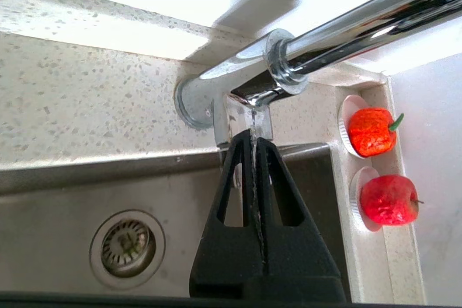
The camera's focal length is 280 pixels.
- grip width for the drain seen at <126, 253>: 4.5 inches
